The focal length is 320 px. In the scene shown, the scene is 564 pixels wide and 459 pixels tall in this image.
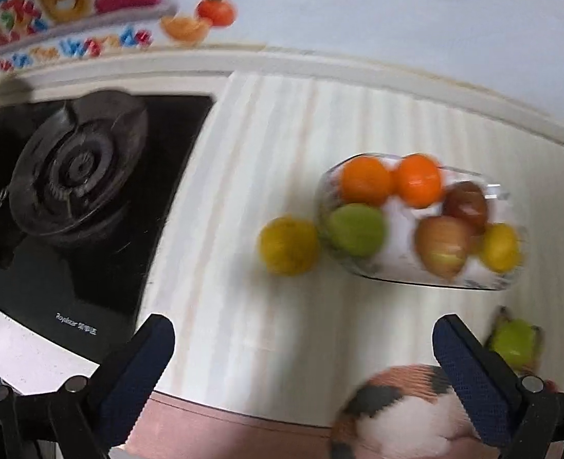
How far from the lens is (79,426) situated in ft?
0.166

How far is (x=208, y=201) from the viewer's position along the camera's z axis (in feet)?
1.236

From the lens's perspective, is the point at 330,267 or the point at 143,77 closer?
the point at 330,267

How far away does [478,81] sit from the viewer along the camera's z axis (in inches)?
15.42

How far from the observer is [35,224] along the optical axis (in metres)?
0.327

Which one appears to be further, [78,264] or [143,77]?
[143,77]

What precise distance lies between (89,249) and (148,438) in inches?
9.36

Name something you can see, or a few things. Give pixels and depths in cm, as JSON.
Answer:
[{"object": "bowl", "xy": [501, 281], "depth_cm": 30.0}]

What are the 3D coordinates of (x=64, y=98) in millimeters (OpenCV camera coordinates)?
(-441, -256, 479)

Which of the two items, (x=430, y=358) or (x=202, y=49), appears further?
(x=202, y=49)

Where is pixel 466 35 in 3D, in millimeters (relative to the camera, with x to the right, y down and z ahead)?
(257, -276, 327)

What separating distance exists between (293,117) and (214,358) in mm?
331

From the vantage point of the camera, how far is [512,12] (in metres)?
0.261

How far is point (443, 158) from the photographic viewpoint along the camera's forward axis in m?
0.400

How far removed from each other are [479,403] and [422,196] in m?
0.290

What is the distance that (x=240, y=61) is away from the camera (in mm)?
450

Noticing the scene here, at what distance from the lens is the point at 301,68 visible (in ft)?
1.464

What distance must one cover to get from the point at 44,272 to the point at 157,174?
213 mm
